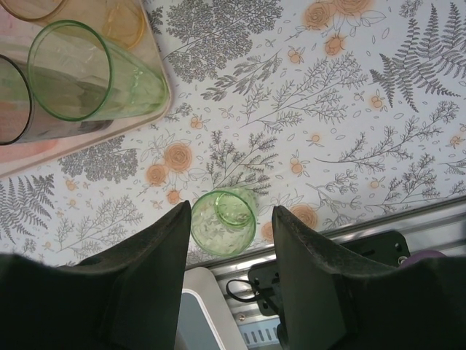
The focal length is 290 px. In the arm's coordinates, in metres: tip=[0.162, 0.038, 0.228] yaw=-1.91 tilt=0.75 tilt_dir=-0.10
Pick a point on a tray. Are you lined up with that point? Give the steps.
Tray: at (20, 157)
Where the gripper would land if lowered vertically: (271, 164)
Gap right in the picture ≈ -0.381 m
Gap up in the picture ≈ 0.003 m
Picture right, in the arm's axes = (cos(yaw), sin(yaw)) = (cos(-1.91), sin(-1.91)) = (-0.333, -0.943)
Picture up, in the arm's axes = (-sin(yaw), cos(yaw)) = (0.943, -0.333)
Move = gap right · picture right + gap up · picture up = -0.381 · (-0.333, -0.943) + 0.003 · (0.943, -0.333) = (0.130, 0.358) m
Goal = tip + move = (0.162, 0.038) + (0.130, 0.358) = (0.292, 0.396) m
Distance to move = √(0.130² + 0.358²) = 0.381 m
Lined up (within 0.02 m)? 0.381 ≥ 0.02, so no
